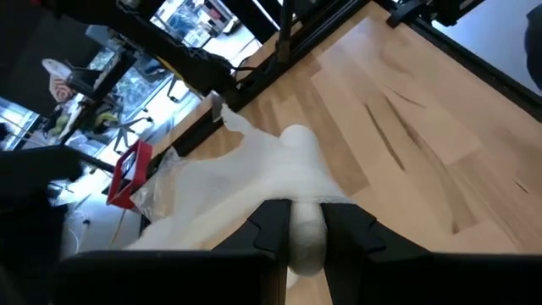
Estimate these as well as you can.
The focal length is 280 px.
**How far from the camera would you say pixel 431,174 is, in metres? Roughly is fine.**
0.33 metres

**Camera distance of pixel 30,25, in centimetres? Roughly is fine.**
263 centimetres

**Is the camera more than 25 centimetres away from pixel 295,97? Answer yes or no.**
Yes

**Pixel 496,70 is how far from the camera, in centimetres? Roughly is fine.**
34 centimetres

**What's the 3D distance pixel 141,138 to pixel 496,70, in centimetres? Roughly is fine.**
344 centimetres

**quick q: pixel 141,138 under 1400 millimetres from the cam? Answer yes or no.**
No

